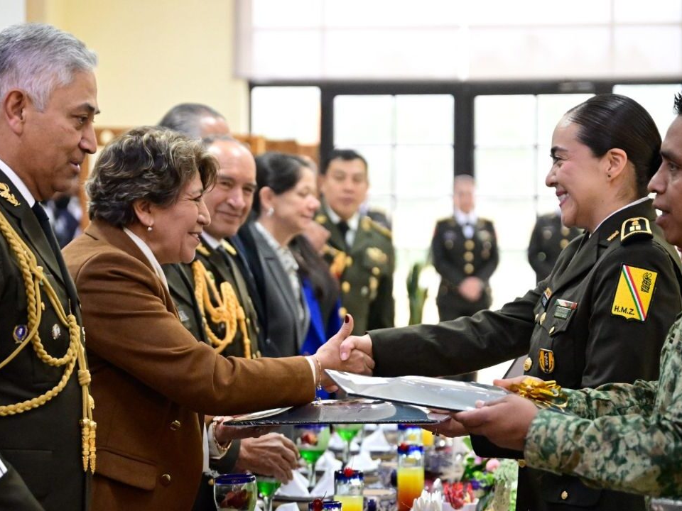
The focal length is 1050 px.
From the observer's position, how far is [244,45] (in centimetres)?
1008

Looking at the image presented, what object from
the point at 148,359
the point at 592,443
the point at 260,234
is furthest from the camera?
the point at 260,234

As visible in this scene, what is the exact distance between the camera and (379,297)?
764 cm

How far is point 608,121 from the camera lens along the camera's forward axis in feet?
8.31

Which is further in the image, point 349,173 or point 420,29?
point 420,29

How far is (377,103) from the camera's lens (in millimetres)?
10237

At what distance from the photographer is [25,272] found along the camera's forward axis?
195 centimetres

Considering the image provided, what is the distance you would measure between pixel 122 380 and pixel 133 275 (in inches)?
9.1

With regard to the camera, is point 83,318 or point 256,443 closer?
point 83,318

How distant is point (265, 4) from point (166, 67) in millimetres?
1129

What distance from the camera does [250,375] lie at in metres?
2.36

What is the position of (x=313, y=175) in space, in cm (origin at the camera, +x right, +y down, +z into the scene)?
(-13, -38, 500)

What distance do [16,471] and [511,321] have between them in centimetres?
148

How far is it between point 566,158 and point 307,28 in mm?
7839

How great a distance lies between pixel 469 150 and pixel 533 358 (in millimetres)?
7861

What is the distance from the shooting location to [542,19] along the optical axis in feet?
32.5

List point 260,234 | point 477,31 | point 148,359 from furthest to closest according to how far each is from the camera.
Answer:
point 477,31, point 260,234, point 148,359

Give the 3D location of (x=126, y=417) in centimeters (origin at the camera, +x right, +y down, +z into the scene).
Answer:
(-46, 35, 226)

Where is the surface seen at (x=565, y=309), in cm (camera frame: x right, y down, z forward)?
(53, 13, 245)

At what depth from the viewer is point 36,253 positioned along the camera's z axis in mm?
2030

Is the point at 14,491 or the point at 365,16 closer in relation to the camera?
the point at 14,491

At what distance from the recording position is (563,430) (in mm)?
1819

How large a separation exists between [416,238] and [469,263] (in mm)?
1294
